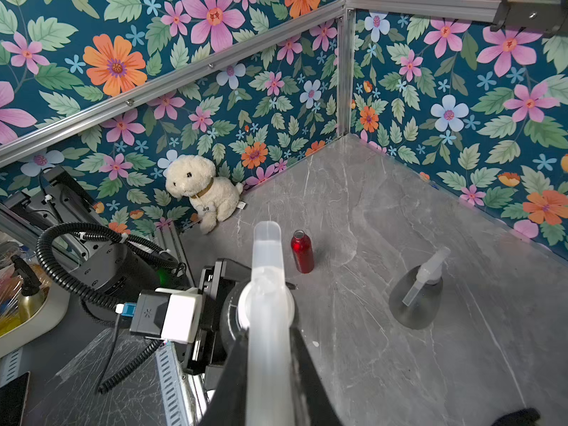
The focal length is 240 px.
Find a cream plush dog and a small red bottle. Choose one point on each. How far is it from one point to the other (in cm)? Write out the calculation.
Cream plush dog: pixel (201, 187), depth ≈ 70.0 cm
Small red bottle: pixel (303, 250), depth ≈ 54.1 cm
Difference across the image ≈ 30.6 cm
Depth difference = 70.0 - 54.1 = 15.9 cm
Distance = sqrt(difference across the image^2 + depth difference^2) = sqrt(30.6^2 + 15.9^2) = 34.5 cm
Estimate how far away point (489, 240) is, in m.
0.557
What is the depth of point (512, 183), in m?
0.532
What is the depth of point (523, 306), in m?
0.464
